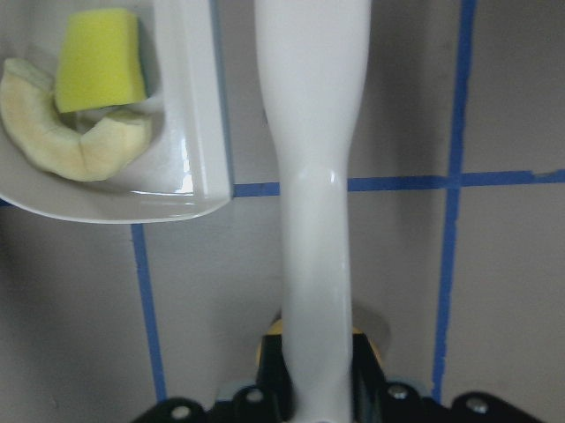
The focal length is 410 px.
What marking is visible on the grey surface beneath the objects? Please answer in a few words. Crossing blue lines
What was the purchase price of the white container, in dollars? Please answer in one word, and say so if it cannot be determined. Unknown
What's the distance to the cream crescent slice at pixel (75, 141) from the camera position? I'd say 27.1 cm.
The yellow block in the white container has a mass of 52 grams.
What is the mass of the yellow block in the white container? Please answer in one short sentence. The yellow block has a mass of 52 grams.
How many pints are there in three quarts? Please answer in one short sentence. There are six pints in three quarts.
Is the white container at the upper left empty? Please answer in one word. No
